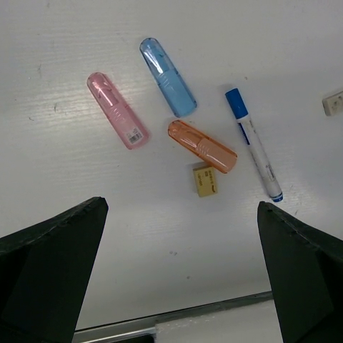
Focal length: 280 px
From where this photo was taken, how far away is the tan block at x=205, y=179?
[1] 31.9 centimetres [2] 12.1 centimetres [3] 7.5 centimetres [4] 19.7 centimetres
[1]
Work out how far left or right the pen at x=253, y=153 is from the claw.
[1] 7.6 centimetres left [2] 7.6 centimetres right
[2]
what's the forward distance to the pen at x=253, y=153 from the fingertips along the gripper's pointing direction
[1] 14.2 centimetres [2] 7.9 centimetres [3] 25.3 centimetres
[1]
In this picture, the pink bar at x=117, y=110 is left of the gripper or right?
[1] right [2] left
[2]
